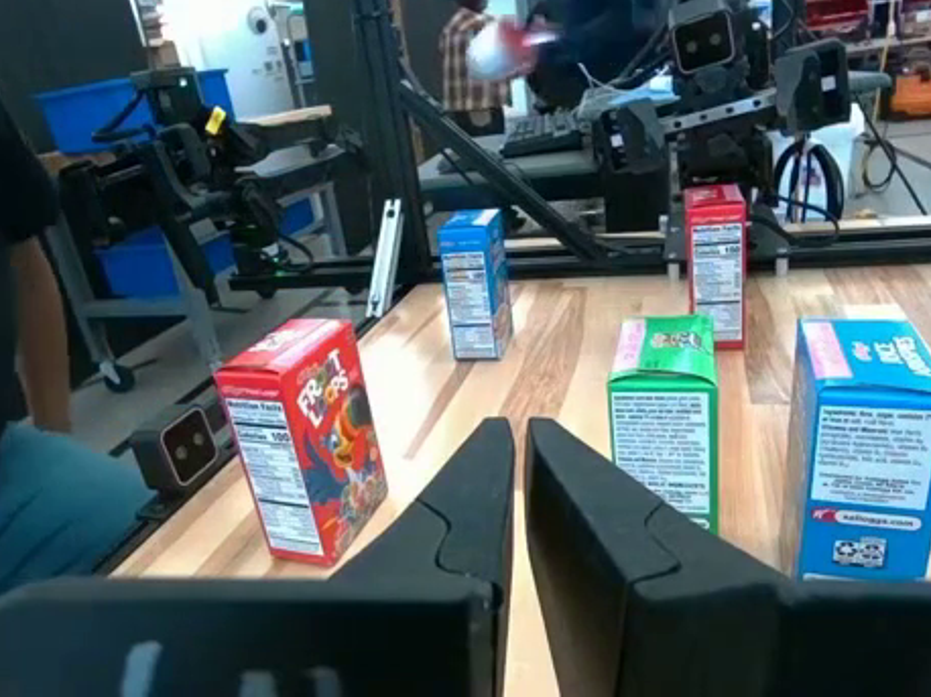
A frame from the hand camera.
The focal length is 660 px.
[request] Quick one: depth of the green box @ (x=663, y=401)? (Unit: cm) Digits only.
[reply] 25.7
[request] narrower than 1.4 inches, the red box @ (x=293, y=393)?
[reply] No.
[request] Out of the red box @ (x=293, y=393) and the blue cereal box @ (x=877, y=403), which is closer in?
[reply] blue cereal box
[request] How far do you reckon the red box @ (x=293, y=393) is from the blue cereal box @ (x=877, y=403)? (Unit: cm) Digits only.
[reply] 24.9
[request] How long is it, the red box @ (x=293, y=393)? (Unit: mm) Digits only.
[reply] 128
